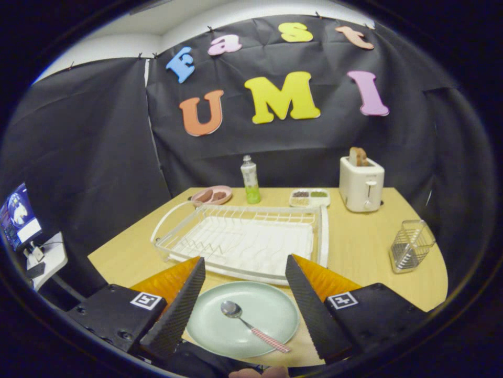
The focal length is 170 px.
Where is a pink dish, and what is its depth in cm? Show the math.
Pixel: (216, 198)
Edge pixels: (190, 197), (232, 194)
Size in pixels = sqrt((232 - 190)^2 + (197 - 194)^2) = 42 px
True size: about 20.6 cm
Depth = focal length * true size / size in pixels = 170 * 20.6 / 42 = 83.4 cm
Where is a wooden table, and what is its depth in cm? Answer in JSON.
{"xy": [363, 247], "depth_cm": 34.0}
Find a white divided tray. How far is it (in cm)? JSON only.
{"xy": [309, 197], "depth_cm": 66.5}
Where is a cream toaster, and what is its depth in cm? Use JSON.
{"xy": [361, 182], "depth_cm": 44.0}
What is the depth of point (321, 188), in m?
0.746
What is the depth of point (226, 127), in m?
0.847
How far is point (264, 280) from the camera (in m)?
0.280
